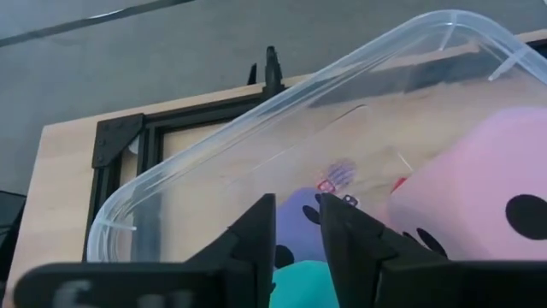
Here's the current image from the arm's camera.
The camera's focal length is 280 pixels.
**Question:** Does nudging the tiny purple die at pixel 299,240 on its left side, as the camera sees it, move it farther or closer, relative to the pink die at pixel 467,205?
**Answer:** closer

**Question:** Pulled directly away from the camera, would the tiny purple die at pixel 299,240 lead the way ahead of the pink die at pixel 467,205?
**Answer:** yes

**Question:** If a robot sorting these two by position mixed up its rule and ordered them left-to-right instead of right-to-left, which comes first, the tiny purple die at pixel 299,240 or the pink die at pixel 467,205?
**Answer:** the tiny purple die

